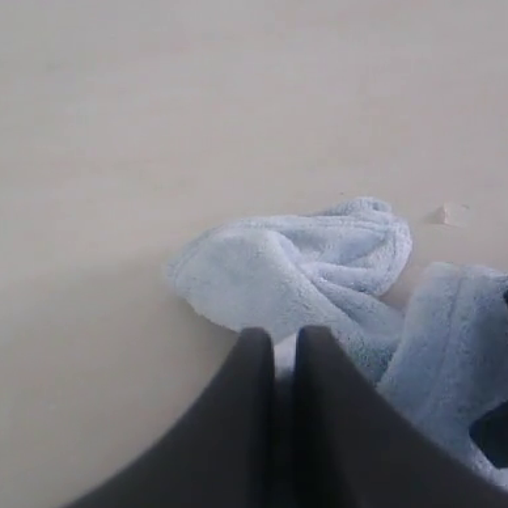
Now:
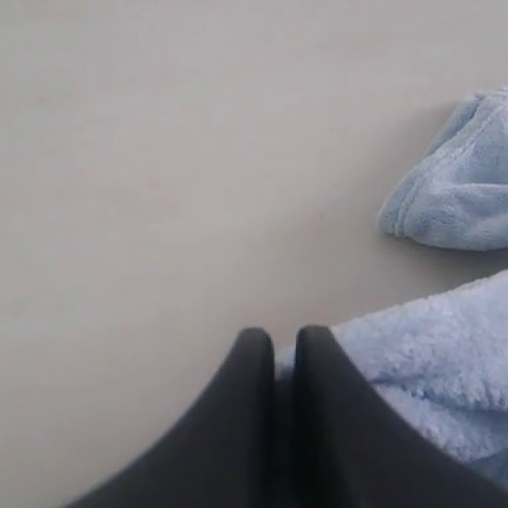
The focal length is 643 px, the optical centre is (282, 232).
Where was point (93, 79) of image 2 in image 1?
[103, 45]
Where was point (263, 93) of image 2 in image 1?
[279, 62]
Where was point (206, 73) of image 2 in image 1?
[219, 41]
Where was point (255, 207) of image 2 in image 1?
[270, 183]
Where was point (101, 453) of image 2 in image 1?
[111, 435]
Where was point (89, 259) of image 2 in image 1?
[99, 236]
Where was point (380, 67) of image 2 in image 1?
[402, 36]
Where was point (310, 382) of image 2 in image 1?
on the gripper
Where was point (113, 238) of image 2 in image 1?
[123, 214]
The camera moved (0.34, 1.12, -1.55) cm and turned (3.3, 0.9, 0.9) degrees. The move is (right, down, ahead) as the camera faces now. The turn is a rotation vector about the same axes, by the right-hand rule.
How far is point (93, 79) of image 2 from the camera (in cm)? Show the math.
Match in image 1: (103, 45)
Lens distortion: small
With the camera's turn undone = (103, 45) rotated by (-3.3, -0.9, -0.9) degrees = (92, 87)
Disparity in y = 87 - 79 = 8 px, too small to triangulate
Depth by eye ≈ 56.7 cm
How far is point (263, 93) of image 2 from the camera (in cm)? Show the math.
Match in image 1: (279, 62)
Lens distortion: small
With the camera's turn undone = (279, 62) rotated by (-3.3, -0.9, -0.9) degrees = (267, 101)
Disparity in y = 101 - 93 = 8 px, too small to triangulate
Depth by eye ≈ 55.5 cm
